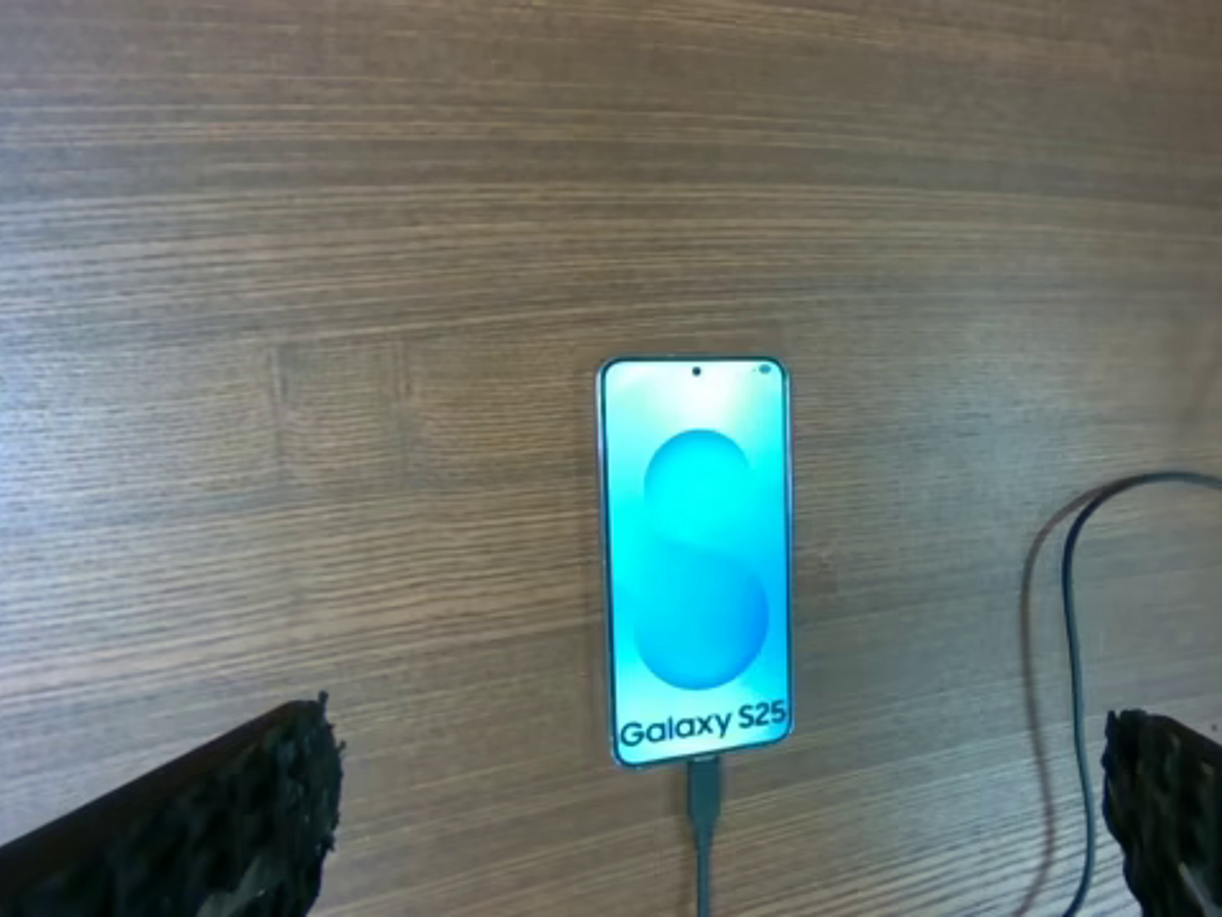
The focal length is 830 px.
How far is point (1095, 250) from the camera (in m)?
0.37
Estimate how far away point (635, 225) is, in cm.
29.3
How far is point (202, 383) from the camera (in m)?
0.25
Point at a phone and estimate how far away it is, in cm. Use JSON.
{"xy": [693, 411], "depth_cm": 29.5}
